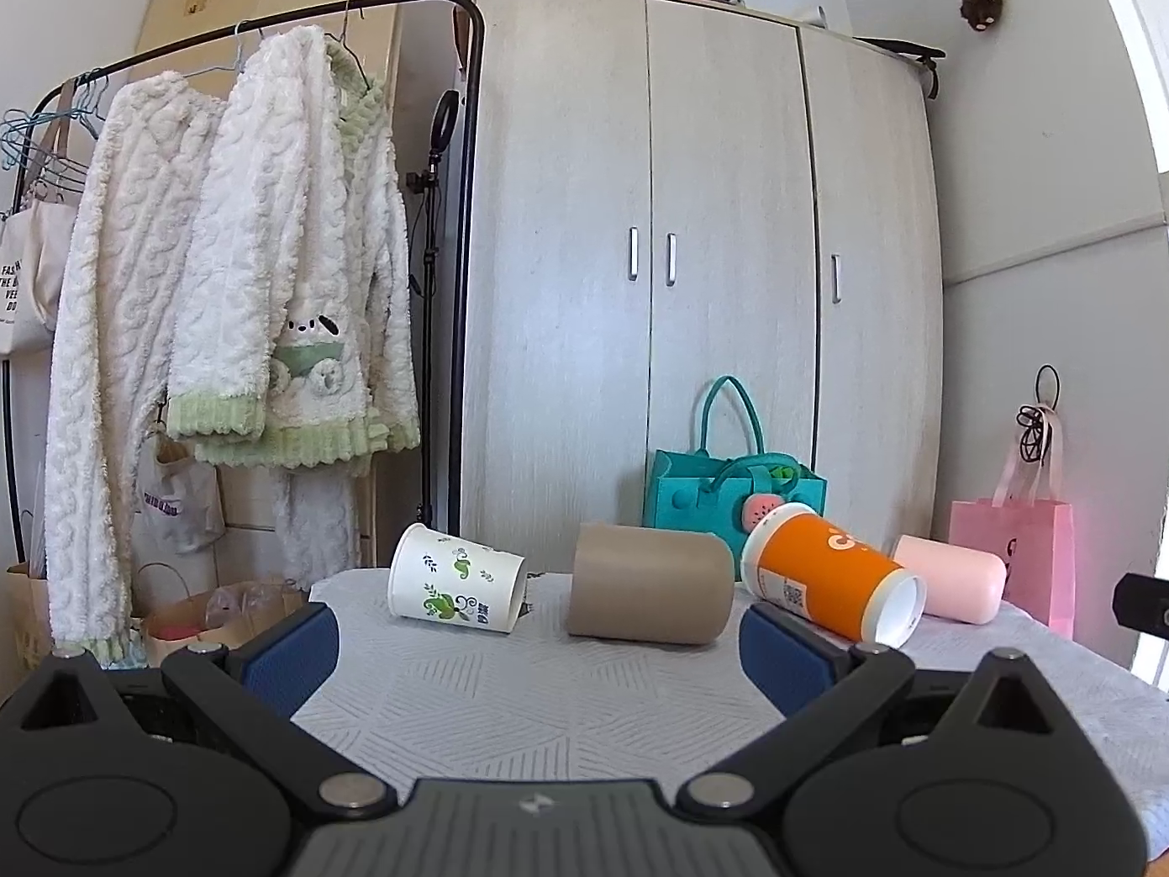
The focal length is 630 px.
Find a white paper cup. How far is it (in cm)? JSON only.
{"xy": [442, 578], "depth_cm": 39.5}
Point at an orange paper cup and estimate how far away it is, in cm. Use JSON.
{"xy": [802, 563], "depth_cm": 42.7}
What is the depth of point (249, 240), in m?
0.640
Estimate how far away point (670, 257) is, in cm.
110.4
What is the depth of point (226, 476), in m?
1.216
